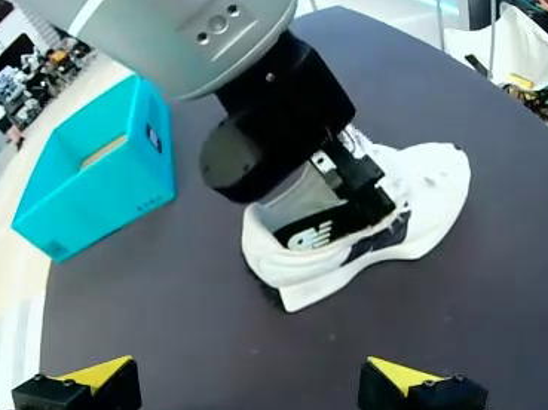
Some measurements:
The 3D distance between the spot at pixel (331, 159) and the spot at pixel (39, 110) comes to 787.7 cm.
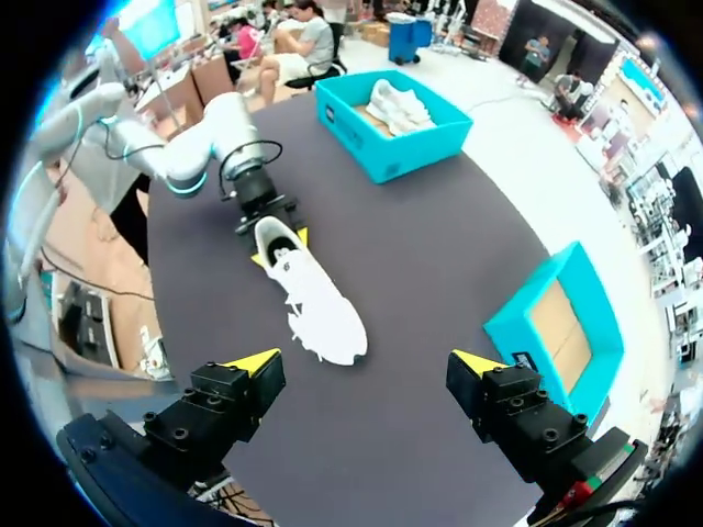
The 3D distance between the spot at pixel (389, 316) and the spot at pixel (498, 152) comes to 222.0 cm.
